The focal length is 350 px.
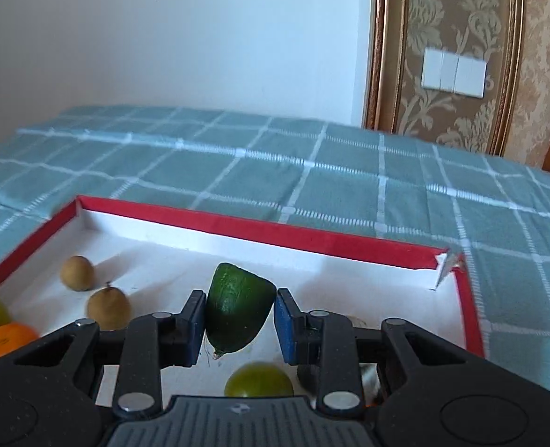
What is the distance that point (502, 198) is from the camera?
385mm

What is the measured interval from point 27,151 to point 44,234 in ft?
1.051

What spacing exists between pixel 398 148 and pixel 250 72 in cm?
44.7

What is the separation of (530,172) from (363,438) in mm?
599

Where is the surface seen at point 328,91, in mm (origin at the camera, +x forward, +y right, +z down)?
(802, 134, -317)

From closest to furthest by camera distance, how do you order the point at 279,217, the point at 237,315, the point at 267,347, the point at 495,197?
the point at 237,315 → the point at 267,347 → the point at 279,217 → the point at 495,197

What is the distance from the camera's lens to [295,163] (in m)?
0.427

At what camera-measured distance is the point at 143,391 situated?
0.058 meters

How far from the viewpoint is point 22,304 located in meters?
0.210

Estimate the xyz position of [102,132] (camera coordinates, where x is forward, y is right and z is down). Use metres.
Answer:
(0.500, -0.274, -0.146)

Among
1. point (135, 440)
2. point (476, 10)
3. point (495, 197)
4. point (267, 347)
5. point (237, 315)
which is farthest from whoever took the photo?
point (476, 10)

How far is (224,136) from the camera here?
1.631ft

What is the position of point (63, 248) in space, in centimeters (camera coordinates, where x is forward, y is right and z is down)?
(26.3, -18.2, 2.3)

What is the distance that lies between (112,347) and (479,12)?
90.1 cm

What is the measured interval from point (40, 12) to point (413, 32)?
0.938 m

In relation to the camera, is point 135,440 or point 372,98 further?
point 372,98

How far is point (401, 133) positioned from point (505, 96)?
0.318 m

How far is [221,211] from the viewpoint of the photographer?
0.336 metres

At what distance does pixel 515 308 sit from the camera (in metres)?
0.235

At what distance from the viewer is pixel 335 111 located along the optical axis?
82.9 centimetres

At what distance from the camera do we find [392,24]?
0.626 m

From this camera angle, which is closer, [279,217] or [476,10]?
[279,217]
